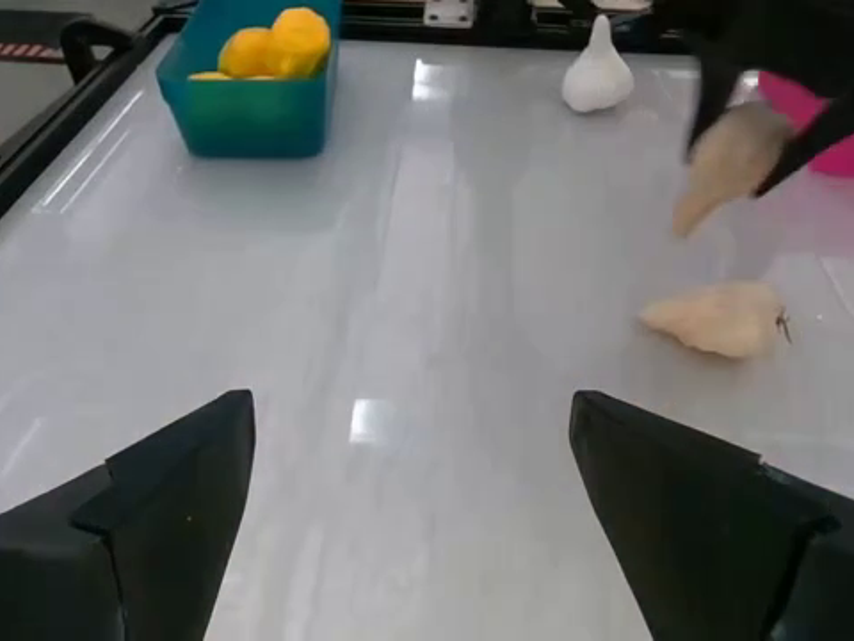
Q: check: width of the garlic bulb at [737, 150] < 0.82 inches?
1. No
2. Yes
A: 1
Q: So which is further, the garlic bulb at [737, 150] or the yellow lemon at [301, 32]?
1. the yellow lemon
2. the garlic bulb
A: 1
